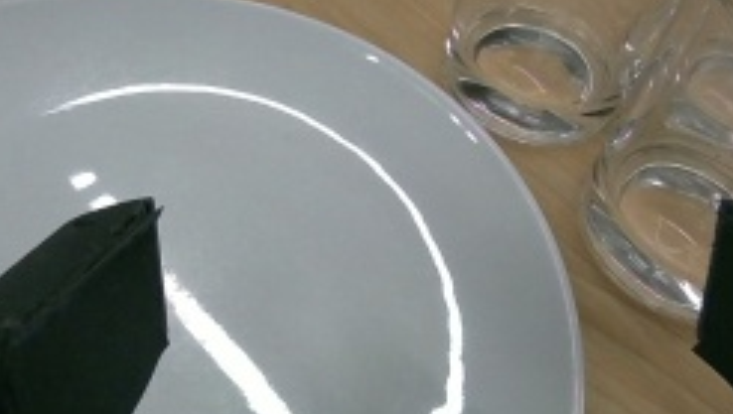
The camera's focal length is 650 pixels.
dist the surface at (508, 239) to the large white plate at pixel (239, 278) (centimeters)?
7.0 centimeters.
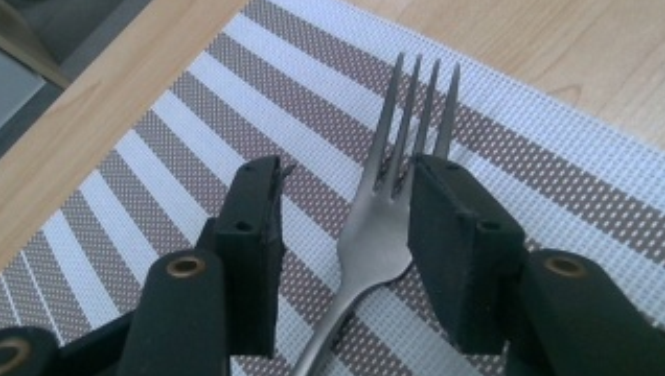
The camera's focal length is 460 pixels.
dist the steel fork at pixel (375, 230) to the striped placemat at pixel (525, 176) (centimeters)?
4.3 centimeters.
